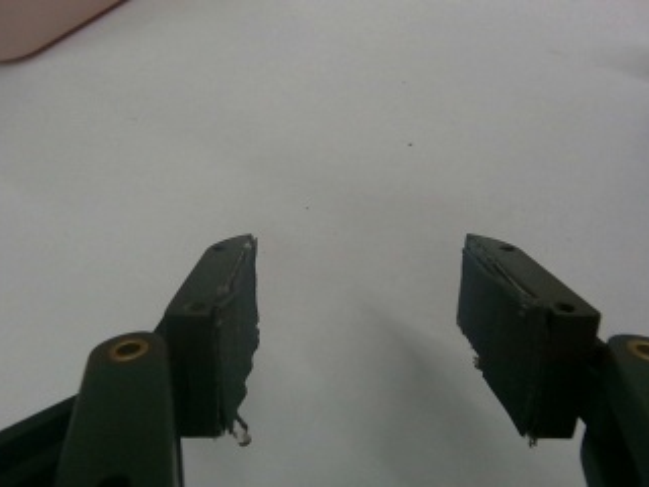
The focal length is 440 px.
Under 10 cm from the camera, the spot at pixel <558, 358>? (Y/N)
Y
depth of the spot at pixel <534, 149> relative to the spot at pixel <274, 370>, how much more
Approximately 4.7 cm
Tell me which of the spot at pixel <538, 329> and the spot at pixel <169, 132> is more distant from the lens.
The spot at pixel <169, 132>
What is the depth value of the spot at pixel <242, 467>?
Approximately 11.1 cm
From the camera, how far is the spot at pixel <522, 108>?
Approximately 18.5 cm
